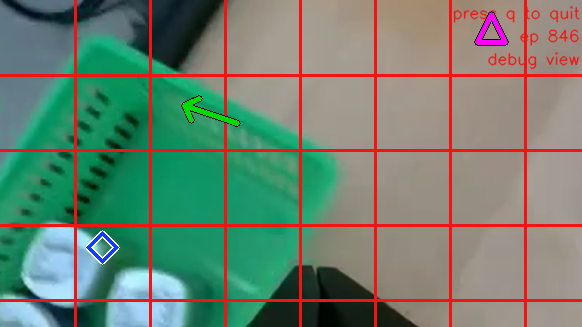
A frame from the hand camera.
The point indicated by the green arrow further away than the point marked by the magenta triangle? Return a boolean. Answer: false
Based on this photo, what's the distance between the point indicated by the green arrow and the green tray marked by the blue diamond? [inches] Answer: roughly 2.4 inches
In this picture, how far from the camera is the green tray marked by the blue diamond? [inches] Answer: roughly 7.3 inches
